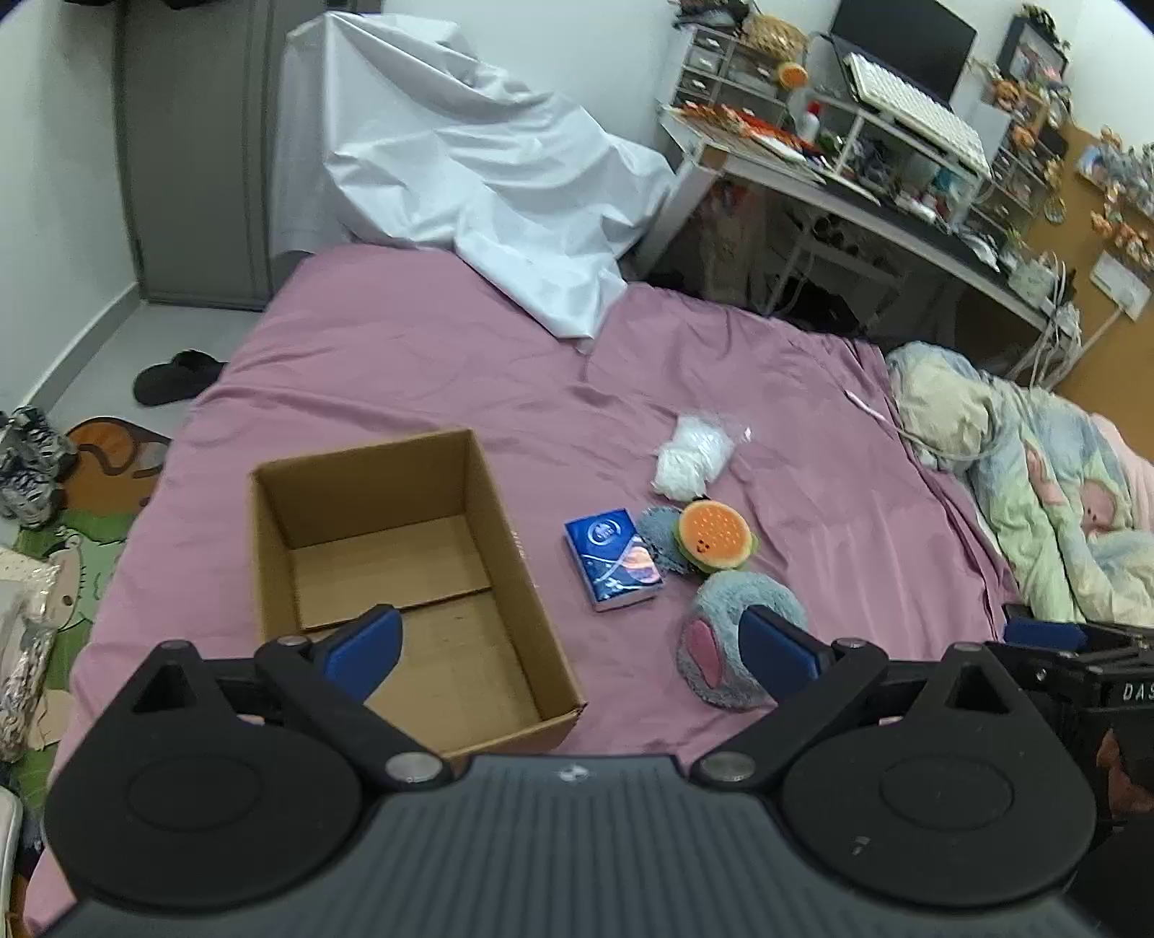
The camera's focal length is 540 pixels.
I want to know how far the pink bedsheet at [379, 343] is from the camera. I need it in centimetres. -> That's 55.1 centimetres.
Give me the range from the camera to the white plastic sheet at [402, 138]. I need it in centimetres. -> Estimated at 68.6 centimetres.
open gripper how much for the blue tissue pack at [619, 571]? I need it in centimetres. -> Best guess: 5.5 centimetres.
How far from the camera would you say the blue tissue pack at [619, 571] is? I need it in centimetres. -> The depth is 39.7 centimetres.
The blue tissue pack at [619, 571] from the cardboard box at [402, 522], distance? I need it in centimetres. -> 17.1 centimetres or so.
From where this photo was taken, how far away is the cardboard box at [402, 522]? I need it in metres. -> That's 0.406 metres.
